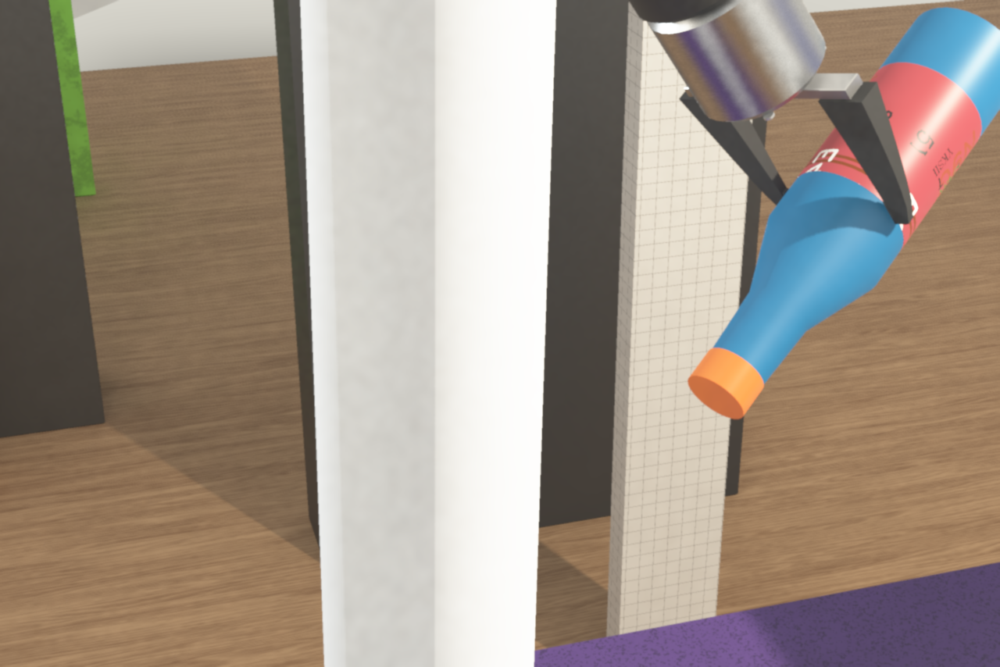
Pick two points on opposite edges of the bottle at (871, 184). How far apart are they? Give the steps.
Real size ≈ 23.6 cm
Edges: (706, 406), (991, 23)
Size in the image = √((991 − 706)² + (406 − 23)²) = 477 px
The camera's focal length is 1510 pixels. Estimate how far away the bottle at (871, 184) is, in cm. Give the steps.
Distance from the camera = focal length × real size ÷ size in the image = 1510 × 23.6 ÷ 477 = 74.7 cm
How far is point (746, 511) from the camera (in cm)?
247.9
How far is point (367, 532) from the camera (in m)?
0.445
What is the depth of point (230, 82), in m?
4.692
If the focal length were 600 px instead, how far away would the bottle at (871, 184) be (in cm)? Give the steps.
Distance from the camera = focal length × real size ÷ size in the image = 600 × 23.6 ÷ 477 = 29.7 cm
